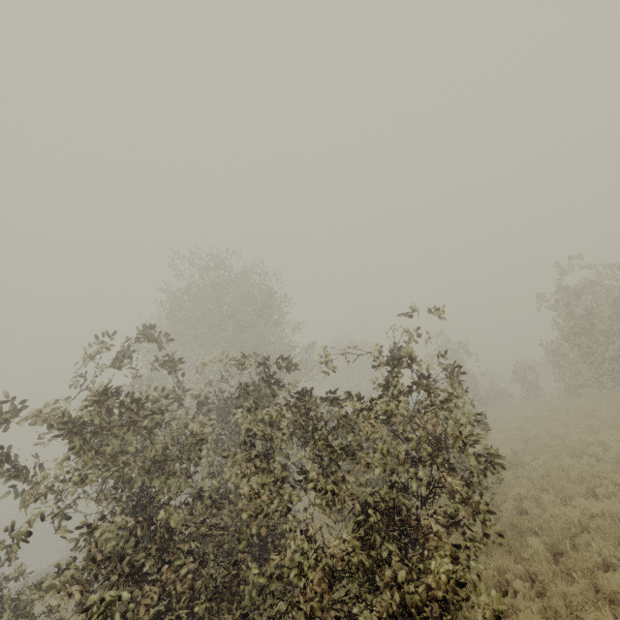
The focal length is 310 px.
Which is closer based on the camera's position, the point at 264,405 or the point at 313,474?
the point at 313,474

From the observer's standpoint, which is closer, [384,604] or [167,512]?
[384,604]

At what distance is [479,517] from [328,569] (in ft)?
7.87

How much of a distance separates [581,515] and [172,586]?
9.35m

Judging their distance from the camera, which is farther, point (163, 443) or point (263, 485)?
point (163, 443)

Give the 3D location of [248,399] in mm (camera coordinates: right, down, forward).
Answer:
(-1795, 2615, 9047)

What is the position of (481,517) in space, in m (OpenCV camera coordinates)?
(2.62, 3.16, 4.71)

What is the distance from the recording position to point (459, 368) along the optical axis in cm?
595

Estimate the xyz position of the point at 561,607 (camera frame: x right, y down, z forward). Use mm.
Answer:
(4188, 4962, 5164)

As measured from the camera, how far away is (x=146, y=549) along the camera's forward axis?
18.1 feet

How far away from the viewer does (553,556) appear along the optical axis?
7.20 m

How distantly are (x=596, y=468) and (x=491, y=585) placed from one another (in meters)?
5.51

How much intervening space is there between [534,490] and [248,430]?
9.58m

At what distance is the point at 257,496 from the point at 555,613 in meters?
6.00

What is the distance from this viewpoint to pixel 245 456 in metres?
5.62

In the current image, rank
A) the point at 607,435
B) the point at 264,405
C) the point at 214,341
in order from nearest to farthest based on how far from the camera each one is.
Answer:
1. the point at 264,405
2. the point at 607,435
3. the point at 214,341

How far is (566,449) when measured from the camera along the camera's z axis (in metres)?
11.1

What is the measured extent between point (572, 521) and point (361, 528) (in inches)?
248

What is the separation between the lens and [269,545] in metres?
7.74

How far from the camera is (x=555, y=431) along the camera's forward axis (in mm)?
14203

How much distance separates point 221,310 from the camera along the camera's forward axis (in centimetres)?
1897

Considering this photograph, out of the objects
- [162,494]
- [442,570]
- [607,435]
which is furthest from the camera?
[607,435]

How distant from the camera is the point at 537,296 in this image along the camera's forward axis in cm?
1962
